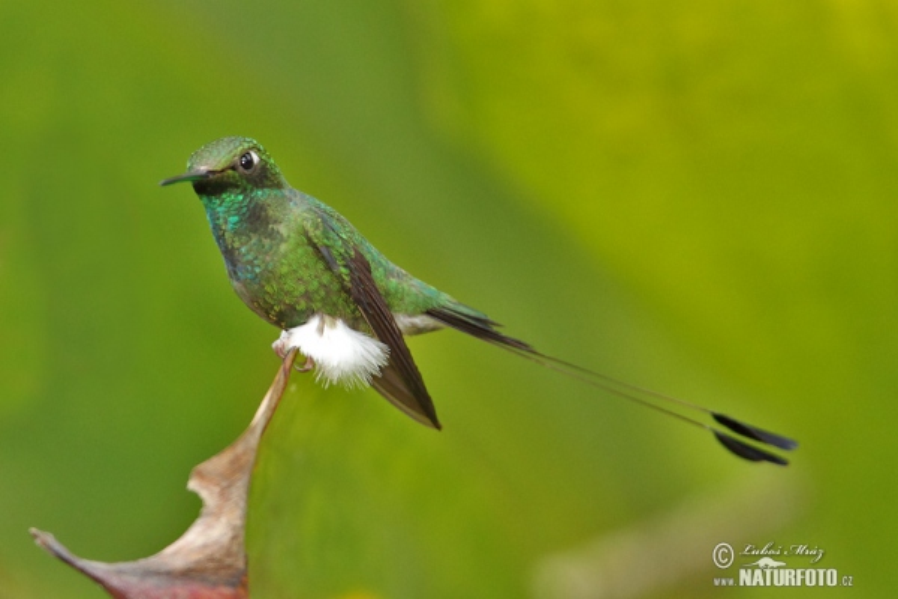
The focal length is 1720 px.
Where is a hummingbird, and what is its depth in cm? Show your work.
Pixel: (367, 294)
Opposite edges: (165, 181), (785, 460)
Span in the image = √((785 − 165)² + (460 − 181)²) = 680 px
Actual span ≈ 11.8 cm
Depth = focal length × actual span ÷ span in the image = 1720 × 11.8 ÷ 680 = 29.8 cm
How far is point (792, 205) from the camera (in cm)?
24.4
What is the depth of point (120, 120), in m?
0.253
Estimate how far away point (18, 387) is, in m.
0.234
